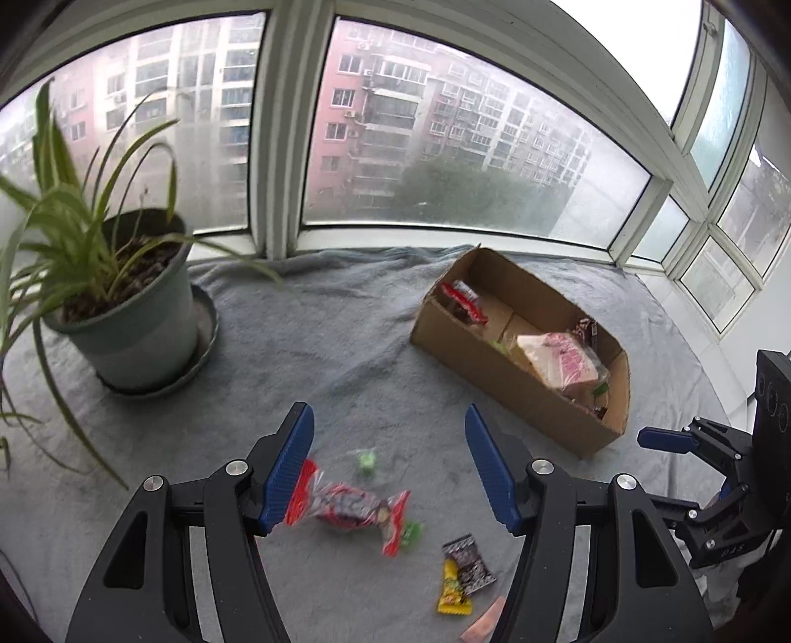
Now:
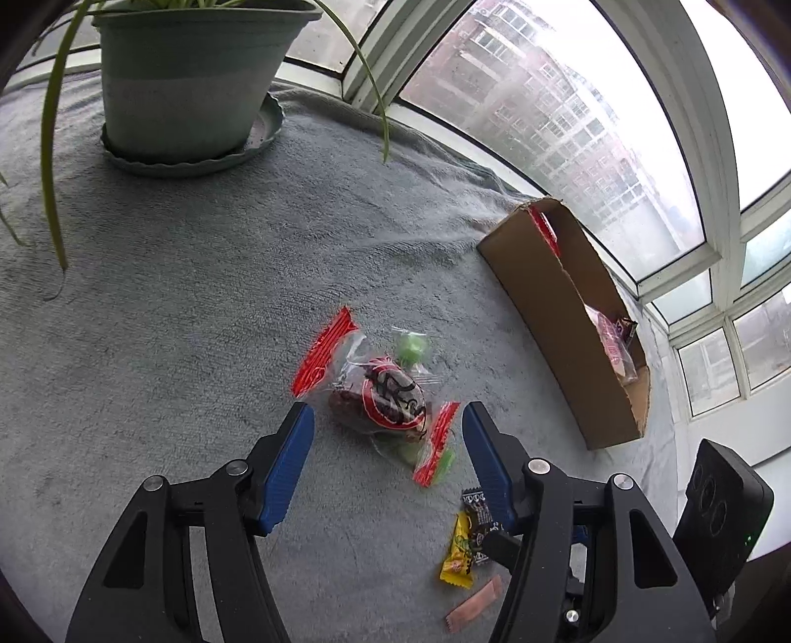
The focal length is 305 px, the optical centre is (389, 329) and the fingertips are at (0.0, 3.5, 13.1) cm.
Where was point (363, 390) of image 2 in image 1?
[328, 511]
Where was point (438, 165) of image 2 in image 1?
[356, 277]
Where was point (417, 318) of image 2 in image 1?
[367, 435]
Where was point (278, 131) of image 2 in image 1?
[218, 319]
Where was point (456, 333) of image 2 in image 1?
[405, 431]
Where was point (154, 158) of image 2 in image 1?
[146, 388]
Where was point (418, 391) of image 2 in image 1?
[368, 499]
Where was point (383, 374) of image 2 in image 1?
[339, 496]
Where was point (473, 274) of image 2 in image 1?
[412, 369]
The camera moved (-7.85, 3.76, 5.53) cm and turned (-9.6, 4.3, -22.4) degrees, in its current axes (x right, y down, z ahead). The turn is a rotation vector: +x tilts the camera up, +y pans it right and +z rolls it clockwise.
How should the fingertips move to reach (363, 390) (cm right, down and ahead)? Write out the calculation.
Match in image 1: (328, 511)
Lens distortion: too large to triangulate
Estimated depth ≈ 12.6 cm
Right of the camera = (x − centre x) × depth / focal length = (363 − 389) × 12.6 / 305 = -1.1 cm
Down from the camera = (y − centre y) × depth / focal length = (390 − 329) × 12.6 / 305 = 2.5 cm
From the fingertips = (right, down, depth) − fingertips = (-1.1, 2.5, 12.6) − (0.0, 3.5, 13.1) = (-1.1, -1.0, -0.5) cm
Between the fingers? yes
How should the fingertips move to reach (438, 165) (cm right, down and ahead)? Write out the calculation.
Match in image 1: (356, 277)
Lens distortion: too large to triangulate
Estimated depth ≈ 28.9 cm
Right of the camera ≈ 5.3 cm
Down from the camera ≈ -17.4 cm
From the fingertips = (right, down, depth) − fingertips = (5.3, -17.4, 28.9) − (0.0, 3.5, 13.1) = (5.3, -20.9, 15.8) cm
Between the fingers? no
